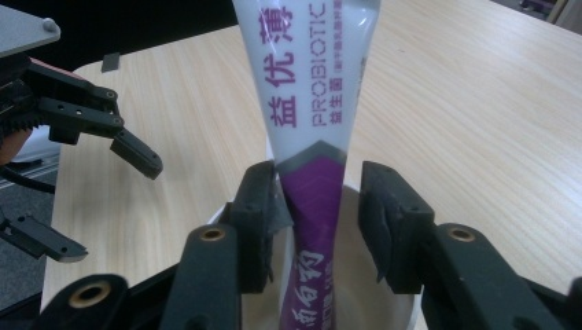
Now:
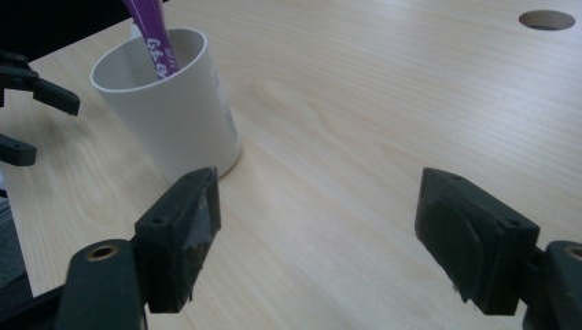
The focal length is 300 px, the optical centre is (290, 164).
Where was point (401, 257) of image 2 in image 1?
out of view
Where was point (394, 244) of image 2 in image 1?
out of view
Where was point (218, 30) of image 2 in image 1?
hidden
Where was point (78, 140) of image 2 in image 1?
[146, 208]
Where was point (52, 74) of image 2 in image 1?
[143, 81]
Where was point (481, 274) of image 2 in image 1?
on the gripper
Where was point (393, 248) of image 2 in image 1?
out of view
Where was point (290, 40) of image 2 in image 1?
[450, 135]
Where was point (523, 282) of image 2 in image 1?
on the gripper
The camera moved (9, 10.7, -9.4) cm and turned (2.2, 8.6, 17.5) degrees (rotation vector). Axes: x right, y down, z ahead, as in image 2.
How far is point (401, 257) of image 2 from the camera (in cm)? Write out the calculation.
In image 1: out of view, so can't triangulate
Depth ≈ 18.1 cm
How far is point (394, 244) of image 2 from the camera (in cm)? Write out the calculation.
In image 1: out of view, so can't triangulate
Depth ≈ 18.7 cm
